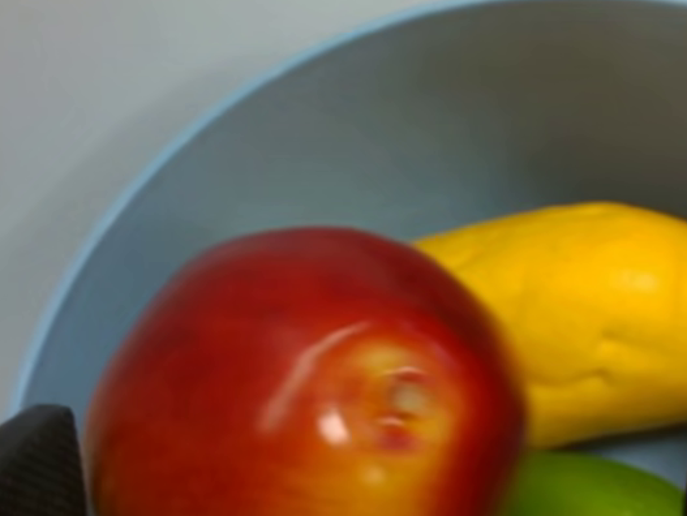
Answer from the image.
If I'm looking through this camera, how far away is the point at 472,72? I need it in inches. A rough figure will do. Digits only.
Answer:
8
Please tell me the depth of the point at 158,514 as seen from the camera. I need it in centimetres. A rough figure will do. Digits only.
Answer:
12
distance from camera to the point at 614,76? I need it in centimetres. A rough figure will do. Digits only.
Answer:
19
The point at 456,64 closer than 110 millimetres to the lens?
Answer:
no
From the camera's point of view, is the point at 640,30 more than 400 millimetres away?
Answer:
no
